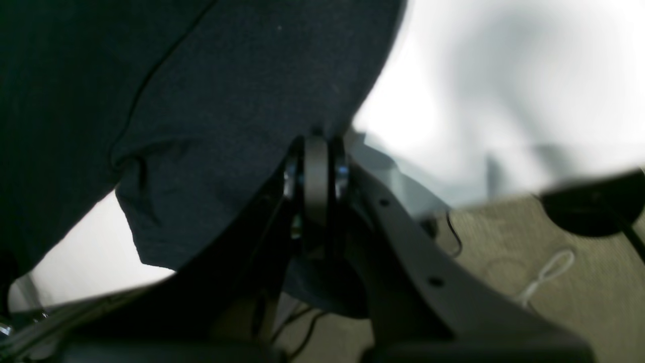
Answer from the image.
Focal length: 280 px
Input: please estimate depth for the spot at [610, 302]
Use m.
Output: 0.707
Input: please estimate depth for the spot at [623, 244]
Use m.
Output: 0.657
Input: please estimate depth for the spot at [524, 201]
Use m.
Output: 0.722
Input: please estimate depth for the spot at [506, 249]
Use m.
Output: 0.782
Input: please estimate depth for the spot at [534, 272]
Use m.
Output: 0.767
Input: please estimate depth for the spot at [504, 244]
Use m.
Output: 0.779
